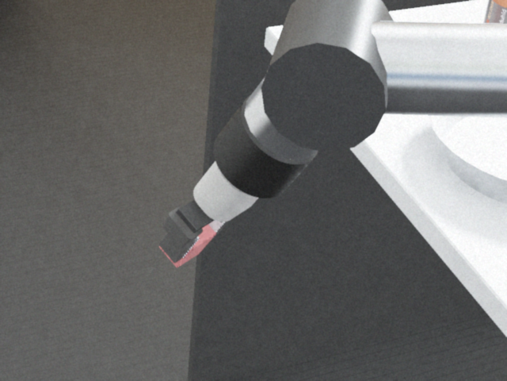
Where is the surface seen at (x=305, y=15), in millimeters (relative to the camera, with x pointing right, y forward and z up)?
(36, 760, 121)

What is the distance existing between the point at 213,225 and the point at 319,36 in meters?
0.26

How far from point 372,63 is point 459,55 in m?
0.06

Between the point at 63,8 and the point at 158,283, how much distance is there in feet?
3.87

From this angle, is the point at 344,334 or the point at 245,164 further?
the point at 344,334

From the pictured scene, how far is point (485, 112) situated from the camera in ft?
2.48

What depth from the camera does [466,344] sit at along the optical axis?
7.063 feet

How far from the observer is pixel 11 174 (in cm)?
246.3

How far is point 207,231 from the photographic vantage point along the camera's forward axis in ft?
3.07

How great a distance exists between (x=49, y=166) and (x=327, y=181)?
88.7cm

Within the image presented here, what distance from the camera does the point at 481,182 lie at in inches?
45.79

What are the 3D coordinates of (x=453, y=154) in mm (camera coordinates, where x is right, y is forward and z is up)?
(212, 1166, 38)

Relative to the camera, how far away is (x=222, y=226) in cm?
93.9

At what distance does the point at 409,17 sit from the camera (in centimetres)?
149.8

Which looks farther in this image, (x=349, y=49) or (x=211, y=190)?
(x=211, y=190)

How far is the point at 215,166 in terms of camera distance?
84.9 cm

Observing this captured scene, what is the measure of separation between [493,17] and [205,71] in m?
1.60

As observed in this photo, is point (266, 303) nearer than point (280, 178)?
No

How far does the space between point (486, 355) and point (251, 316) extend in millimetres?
496

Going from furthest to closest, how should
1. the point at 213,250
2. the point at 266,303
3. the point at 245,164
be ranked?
the point at 266,303 > the point at 213,250 > the point at 245,164

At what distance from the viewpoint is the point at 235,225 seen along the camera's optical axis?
5.937ft

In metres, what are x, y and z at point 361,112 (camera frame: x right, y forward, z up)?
(0.073, 0.741, 0.053)

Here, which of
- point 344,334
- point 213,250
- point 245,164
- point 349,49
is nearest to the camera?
point 349,49
